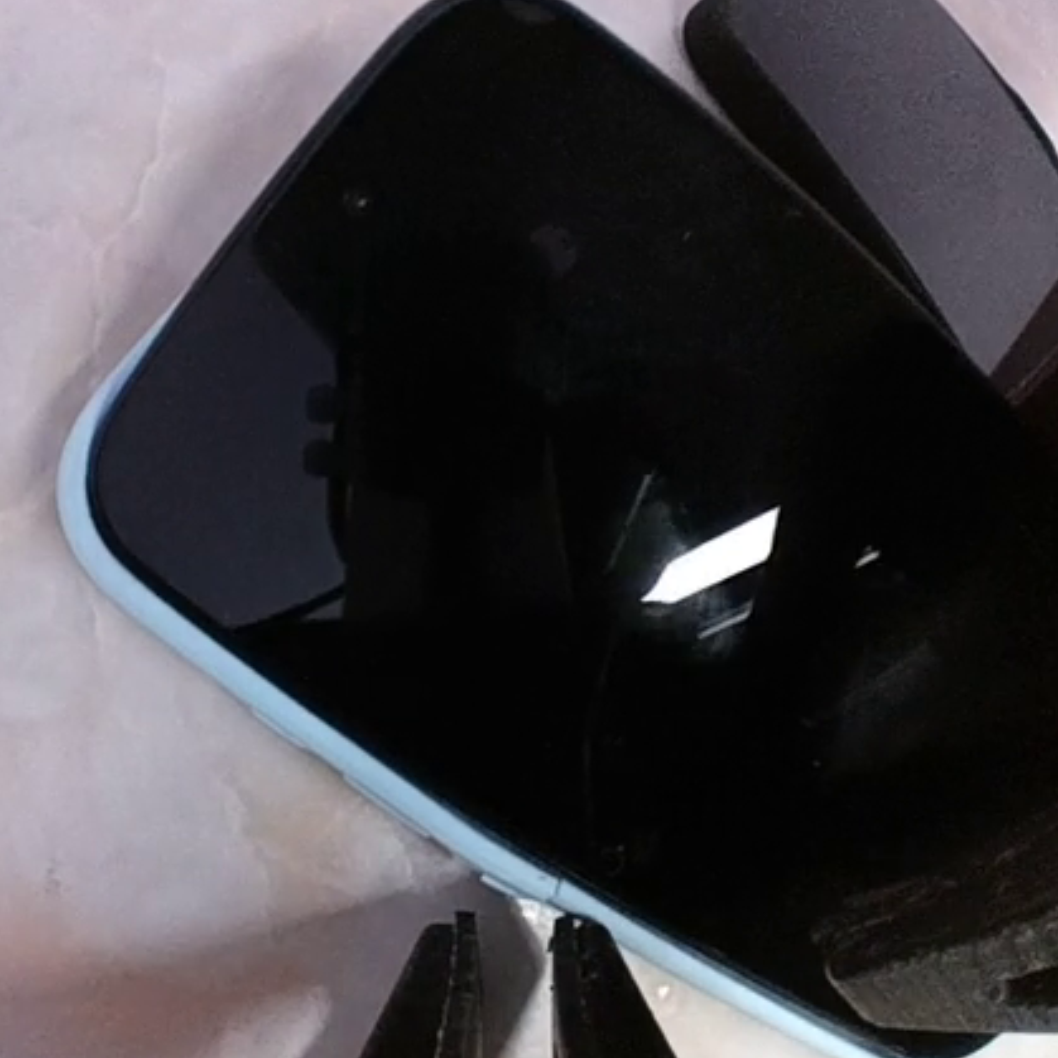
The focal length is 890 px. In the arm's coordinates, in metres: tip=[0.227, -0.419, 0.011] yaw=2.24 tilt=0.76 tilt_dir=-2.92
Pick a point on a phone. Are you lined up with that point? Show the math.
Phone: pixel (541, 463)
Where the gripper would land if it went straight down: (499, 949)
Gap right in the image ≈ -0.001 m
Gap up in the image ≈ 0.054 m
Image right, in the arm's axes = (cos(yaw), sin(yaw)) = (cos(2.24), sin(2.24)) = (-0.620, 0.784)
Image up, in the arm's axes = (-sin(yaw), cos(yaw)) = (-0.784, -0.620)
Move = gap right × image right + gap up × image up = -0.001 × (-0.620, 0.784) + 0.054 × (-0.784, -0.620) = (-0.042, -0.034) m
Goal = tip + move = (0.227, -0.419) + (-0.042, -0.034) = (0.185, -0.453) m
Length of the move = √((-0.042)² + (-0.034)²) = 0.054 m
Lined up (within 0.02 m)? 0.054 ≥ 0.02, so no
